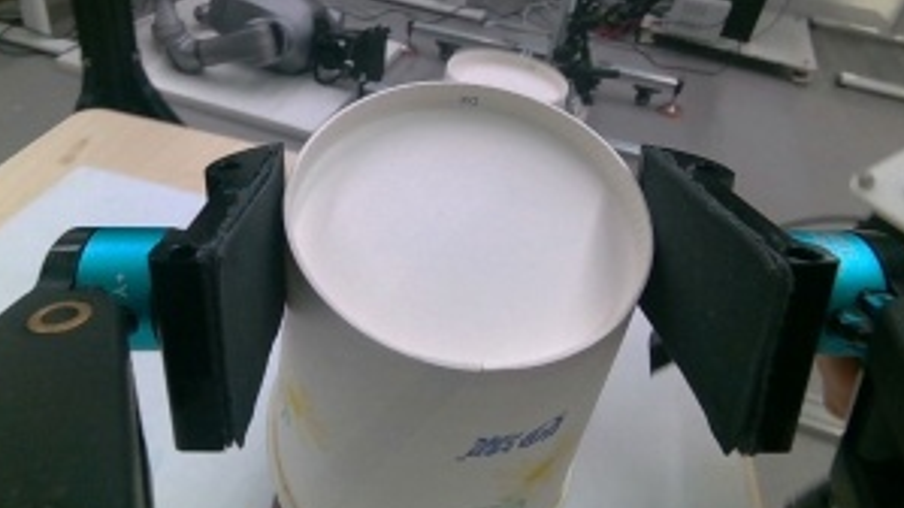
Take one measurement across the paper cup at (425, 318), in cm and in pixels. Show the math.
Physical size: about 4.3 cm
Endpoints: (289, 309), (621, 333)
Size in pixels = sqrt((621 - 289)^2 + (333 - 309)^2) = 333 px
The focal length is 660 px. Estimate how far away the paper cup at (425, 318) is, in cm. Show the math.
Distance from the camera = focal length * physical size / size in pixels = 660 * 4.3 / 333 = 8.5 cm
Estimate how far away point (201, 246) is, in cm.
7.4
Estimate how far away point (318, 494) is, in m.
0.100
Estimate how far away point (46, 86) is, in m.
1.853
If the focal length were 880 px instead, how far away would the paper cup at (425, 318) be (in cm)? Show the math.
Distance from the camera = focal length * physical size / size in pixels = 880 * 4.3 / 333 = 11.4 cm
